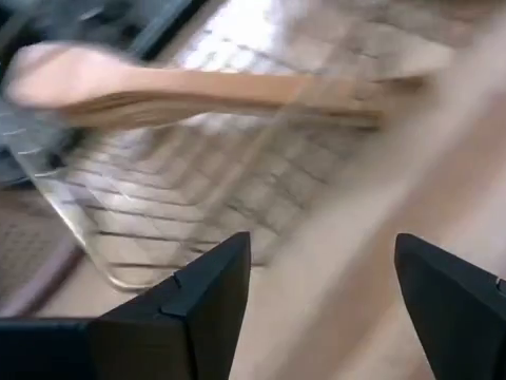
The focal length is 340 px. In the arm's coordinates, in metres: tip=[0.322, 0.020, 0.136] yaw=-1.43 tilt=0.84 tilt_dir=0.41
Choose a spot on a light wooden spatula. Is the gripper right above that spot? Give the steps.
Light wooden spatula: at (73, 78)
Spot straight below the gripper: (365, 308)
Gap right in the picture ≈ -0.218 m
Gap up in the picture ≈ 0.180 m
Picture right, in the arm's axes = (cos(yaw), sin(yaw)) = (cos(-1.43), sin(-1.43)) = (0.140, -0.990)
Picture up, in the arm's axes = (-sin(yaw), cos(yaw)) = (0.990, 0.140)
Move = gap right * picture right + gap up * picture up = -0.218 * (0.140, -0.990) + 0.180 * (0.990, 0.140) = (0.148, 0.241) m
Goal = tip + move = (0.322, 0.020) + (0.148, 0.241) = (0.470, 0.261) m
Length of the move = sqrt(0.148^2 + 0.241^2) = 0.283 m
Lined up (within 0.02 m)? 0.283 >= 0.02, so no
